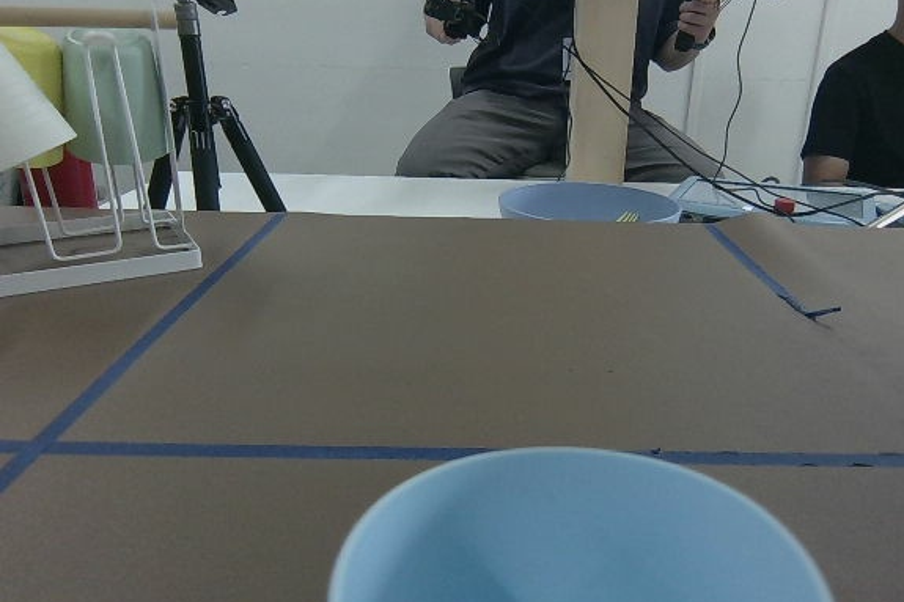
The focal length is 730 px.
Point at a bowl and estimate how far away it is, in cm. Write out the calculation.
Location: (551, 201)
Opposite edges: (499, 198), (678, 204)
Size in the image = sqrt((678 - 499)^2 + (204 - 198)^2) = 179 px
Physical size ≈ 19.7 cm
Depth = focal length * physical size / size in the image = 730 * 19.7 / 179 = 80.3 cm
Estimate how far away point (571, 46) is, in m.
1.244
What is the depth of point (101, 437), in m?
0.322
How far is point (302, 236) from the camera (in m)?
0.614
